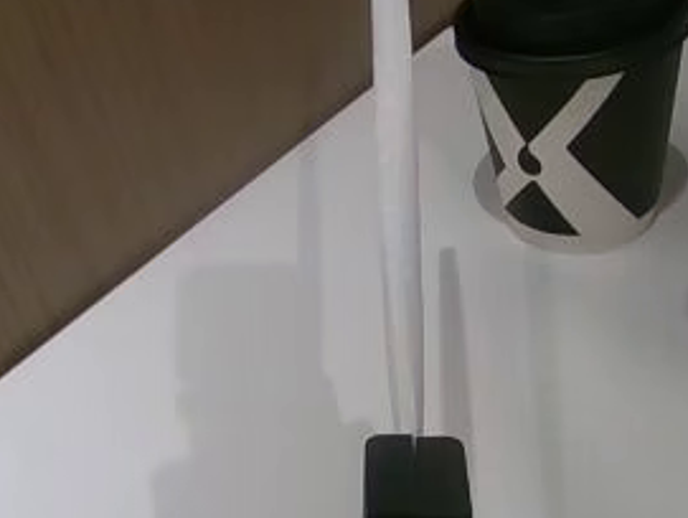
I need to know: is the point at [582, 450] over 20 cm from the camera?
Yes

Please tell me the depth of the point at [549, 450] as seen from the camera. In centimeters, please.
33.1 cm

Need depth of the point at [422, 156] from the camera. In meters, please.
0.495 m

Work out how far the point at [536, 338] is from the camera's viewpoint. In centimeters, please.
37.5 cm

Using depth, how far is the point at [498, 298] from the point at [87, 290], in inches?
7.1 in

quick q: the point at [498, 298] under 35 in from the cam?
Yes

